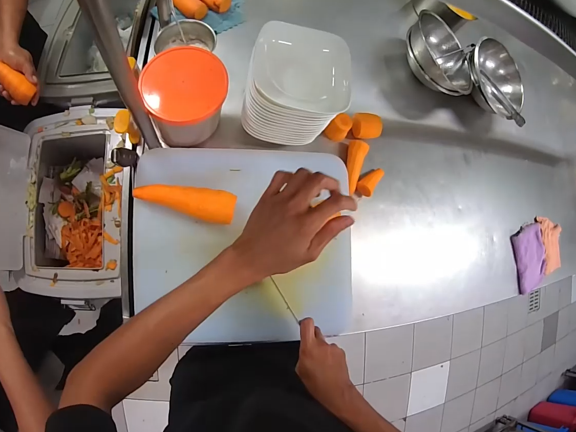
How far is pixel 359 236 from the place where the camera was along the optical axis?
0.628 meters

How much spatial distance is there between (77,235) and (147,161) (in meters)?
0.457

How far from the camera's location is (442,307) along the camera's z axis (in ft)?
2.173

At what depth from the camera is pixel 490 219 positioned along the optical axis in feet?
2.398

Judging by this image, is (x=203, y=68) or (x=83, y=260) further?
(x=83, y=260)

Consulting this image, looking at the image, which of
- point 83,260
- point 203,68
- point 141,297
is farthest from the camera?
point 83,260

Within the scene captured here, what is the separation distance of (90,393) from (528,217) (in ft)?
3.652

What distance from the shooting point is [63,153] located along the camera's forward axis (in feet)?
3.200

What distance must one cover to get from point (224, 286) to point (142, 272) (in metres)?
0.239

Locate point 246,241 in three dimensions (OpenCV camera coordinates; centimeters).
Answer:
(-4.5, 2.8, 34.9)

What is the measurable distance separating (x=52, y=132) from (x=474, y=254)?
1151 mm

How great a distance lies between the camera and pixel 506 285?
720 mm

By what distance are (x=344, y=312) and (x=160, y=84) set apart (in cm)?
52.0

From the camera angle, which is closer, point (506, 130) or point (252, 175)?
point (252, 175)

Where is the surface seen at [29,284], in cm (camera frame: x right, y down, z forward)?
(-65.4, 18.1, 58.9)

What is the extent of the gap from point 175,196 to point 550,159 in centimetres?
121.2

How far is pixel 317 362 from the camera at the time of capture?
41.4 centimetres

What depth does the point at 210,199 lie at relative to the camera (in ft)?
1.633

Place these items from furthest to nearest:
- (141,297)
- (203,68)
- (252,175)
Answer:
1. (252,175)
2. (141,297)
3. (203,68)

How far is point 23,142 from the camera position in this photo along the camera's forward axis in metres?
0.587

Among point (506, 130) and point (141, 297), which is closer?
point (141, 297)

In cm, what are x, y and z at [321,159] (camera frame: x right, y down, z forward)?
(6.6, -11.0, 60.7)

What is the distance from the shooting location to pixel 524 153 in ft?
2.651
